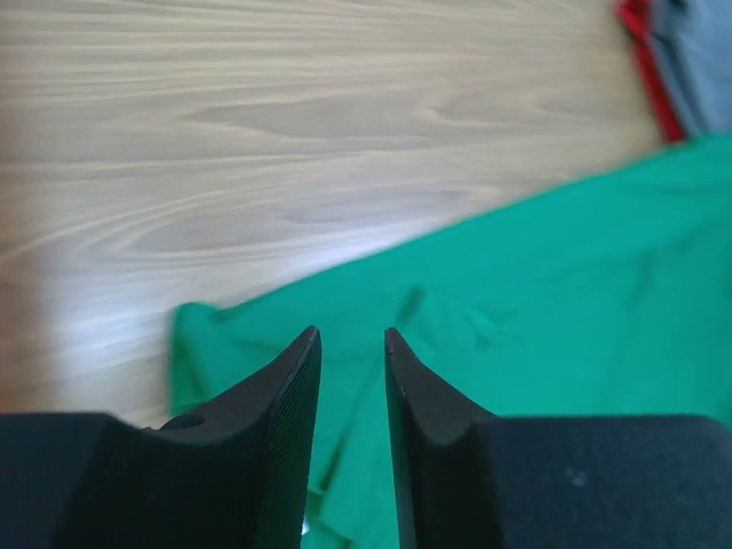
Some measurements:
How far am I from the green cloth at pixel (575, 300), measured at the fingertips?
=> 306 mm
